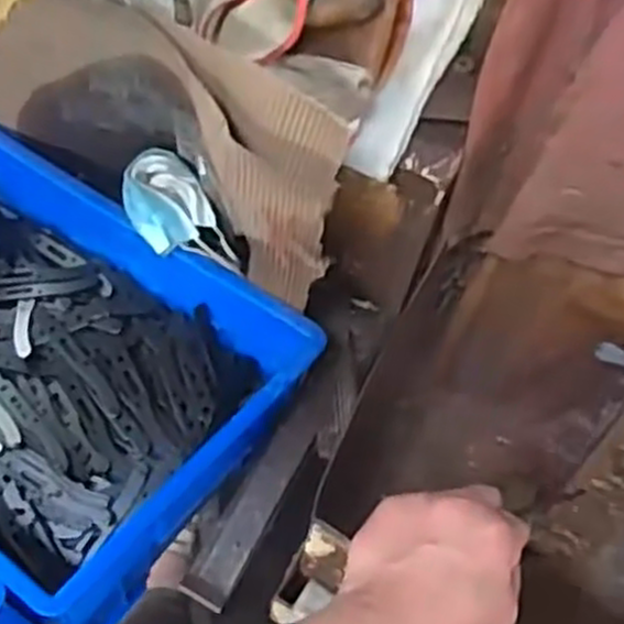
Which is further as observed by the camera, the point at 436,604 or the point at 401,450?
the point at 401,450

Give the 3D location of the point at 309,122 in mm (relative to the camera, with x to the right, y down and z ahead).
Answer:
(-4, -113, 529)

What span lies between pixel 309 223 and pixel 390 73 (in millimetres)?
127

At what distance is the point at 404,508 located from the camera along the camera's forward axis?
0.467 meters

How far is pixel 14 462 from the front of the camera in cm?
65.5

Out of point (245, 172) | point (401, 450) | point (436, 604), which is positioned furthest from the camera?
point (401, 450)

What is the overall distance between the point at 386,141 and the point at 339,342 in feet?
0.668

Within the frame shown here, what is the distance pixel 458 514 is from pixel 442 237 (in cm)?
24.2

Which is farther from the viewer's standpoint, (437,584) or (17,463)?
(17,463)

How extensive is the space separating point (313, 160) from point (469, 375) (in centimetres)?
25.5

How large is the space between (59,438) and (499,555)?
1.261 feet

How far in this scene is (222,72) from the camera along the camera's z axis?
526mm

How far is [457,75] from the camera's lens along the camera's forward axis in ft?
1.935

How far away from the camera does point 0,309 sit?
73.5 cm

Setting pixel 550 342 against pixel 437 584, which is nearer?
pixel 437 584

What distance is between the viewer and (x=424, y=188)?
597 mm

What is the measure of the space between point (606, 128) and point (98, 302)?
0.439m

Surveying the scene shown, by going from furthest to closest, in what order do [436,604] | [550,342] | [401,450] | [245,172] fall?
[401,450] → [550,342] → [245,172] → [436,604]

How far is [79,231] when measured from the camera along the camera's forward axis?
759 mm

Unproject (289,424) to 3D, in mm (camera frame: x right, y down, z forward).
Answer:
(-19, 93, 676)

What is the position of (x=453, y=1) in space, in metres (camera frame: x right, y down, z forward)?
(0.093, -0.208, 0.612)

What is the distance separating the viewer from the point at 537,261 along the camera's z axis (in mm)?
562

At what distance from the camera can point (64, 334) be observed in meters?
0.724
